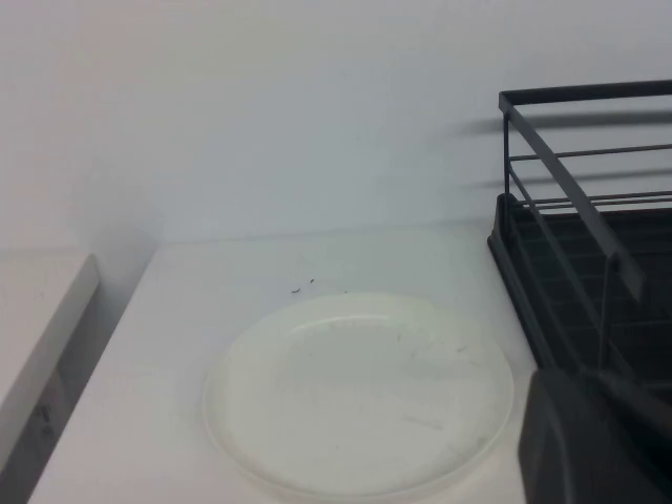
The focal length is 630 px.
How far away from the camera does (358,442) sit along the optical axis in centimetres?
37.1

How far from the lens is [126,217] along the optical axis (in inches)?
23.24

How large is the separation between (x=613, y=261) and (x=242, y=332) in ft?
0.904

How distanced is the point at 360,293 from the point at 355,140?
144 mm

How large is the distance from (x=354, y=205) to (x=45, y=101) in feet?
0.906

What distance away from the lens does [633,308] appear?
47.3 cm

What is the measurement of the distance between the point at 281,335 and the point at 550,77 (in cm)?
30.5

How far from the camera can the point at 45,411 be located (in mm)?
570

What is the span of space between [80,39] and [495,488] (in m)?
0.441

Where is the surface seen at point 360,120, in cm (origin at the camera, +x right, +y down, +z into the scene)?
(2.5, -12.0, 54.3)

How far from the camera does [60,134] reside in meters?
0.546

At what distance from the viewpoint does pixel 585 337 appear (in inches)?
16.79

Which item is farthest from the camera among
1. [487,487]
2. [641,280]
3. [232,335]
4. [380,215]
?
[380,215]

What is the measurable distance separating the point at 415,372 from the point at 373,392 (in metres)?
0.034

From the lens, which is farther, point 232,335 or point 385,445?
point 232,335

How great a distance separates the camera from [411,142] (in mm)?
555

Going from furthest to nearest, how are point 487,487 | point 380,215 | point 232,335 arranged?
point 380,215
point 232,335
point 487,487

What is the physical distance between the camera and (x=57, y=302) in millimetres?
539

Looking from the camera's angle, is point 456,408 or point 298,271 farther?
point 298,271

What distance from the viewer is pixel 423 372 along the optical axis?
1.384ft

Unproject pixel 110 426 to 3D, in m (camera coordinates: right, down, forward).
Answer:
(-0.138, 0.104, 0.400)

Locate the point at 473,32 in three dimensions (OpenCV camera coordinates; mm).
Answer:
(111, -181, 504)

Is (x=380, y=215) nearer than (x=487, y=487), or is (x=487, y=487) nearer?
(x=487, y=487)
